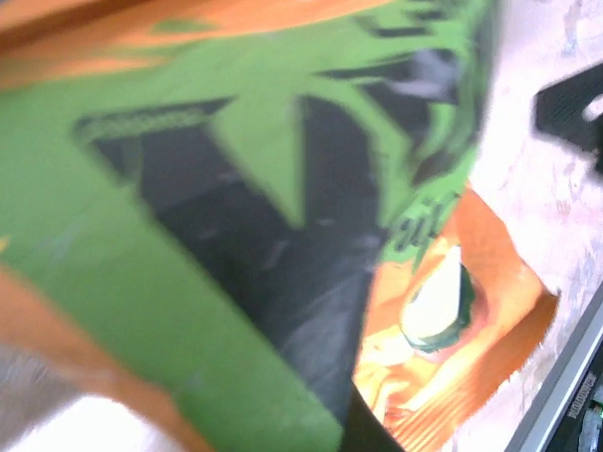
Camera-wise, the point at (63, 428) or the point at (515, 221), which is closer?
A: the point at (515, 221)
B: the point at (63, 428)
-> B
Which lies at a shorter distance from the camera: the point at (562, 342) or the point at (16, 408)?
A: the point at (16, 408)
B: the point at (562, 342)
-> A
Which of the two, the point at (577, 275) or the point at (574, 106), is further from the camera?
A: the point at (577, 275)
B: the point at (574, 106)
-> A
